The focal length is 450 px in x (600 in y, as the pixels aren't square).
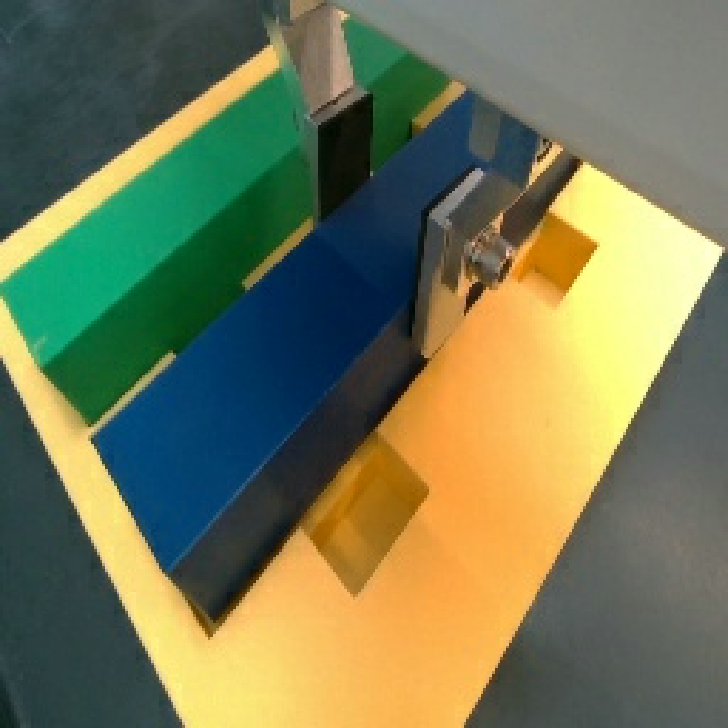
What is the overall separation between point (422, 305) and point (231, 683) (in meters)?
0.090

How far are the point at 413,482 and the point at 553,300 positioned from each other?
0.096 m

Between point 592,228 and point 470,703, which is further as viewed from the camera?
point 592,228

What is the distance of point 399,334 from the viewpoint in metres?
0.128

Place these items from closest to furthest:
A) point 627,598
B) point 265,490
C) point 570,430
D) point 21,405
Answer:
point 265,490 → point 570,430 → point 627,598 → point 21,405

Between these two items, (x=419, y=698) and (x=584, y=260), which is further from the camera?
(x=584, y=260)

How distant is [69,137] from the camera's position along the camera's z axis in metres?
0.279

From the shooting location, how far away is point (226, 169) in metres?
0.163

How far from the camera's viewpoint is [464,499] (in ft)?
0.433

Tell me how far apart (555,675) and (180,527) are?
136 mm

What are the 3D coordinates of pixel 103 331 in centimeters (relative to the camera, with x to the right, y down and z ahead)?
(-8.0, -0.9, 14.1)

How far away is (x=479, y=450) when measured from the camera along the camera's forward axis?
0.453 feet

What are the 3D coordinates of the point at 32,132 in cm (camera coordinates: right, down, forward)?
(-19.7, -10.8, 26.9)

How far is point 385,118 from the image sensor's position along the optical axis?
0.197 m

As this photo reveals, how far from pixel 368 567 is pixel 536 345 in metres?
0.081

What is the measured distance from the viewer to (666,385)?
0.201m

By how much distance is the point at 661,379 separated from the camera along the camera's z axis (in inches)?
7.97

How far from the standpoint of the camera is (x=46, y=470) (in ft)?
0.674

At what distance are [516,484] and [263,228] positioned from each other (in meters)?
0.114

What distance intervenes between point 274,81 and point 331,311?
10.3 cm

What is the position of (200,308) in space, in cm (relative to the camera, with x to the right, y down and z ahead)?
(-5.8, -1.6, 16.6)

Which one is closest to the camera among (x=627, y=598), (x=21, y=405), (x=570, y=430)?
(x=570, y=430)

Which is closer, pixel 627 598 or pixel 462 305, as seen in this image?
pixel 462 305
